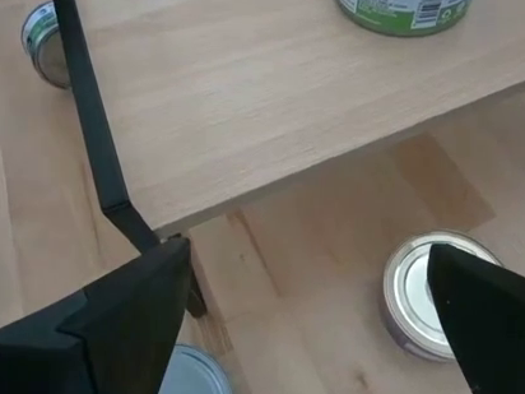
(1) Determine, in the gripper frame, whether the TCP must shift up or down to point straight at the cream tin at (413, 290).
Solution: down
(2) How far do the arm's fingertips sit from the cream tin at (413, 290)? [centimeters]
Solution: 19.1 cm
